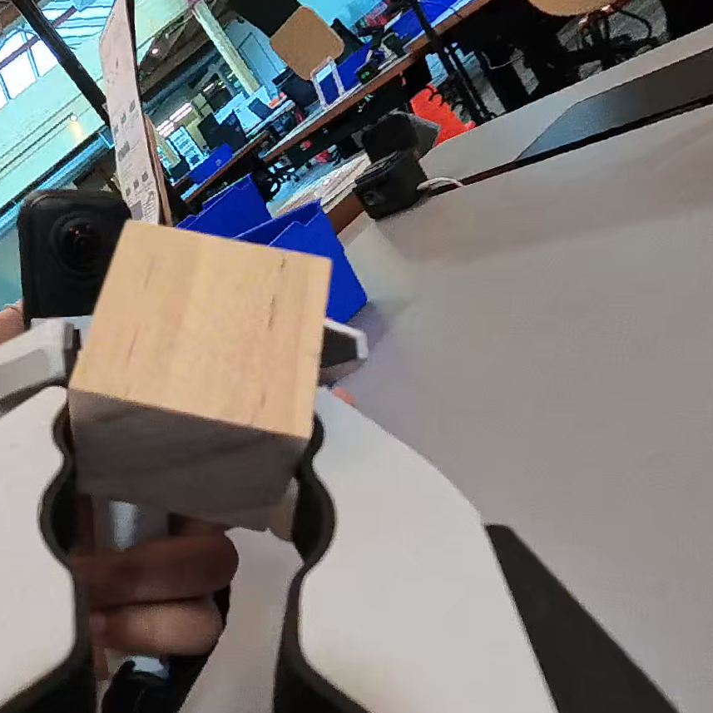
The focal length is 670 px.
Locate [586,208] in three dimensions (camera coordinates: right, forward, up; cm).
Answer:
(14.9, 54.0, 9.8)

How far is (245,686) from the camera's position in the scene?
29.1 cm

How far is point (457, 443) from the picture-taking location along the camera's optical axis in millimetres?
373

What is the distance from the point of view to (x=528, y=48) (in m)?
2.631

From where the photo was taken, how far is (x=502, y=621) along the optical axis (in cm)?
8.3

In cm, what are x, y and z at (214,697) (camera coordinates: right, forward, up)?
(-6.7, 29.5, -16.2)

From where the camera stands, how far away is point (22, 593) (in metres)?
0.071

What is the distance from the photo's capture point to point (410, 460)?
111mm

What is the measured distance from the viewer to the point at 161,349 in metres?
0.103

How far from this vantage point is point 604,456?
0.307m

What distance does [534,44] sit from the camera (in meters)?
2.635
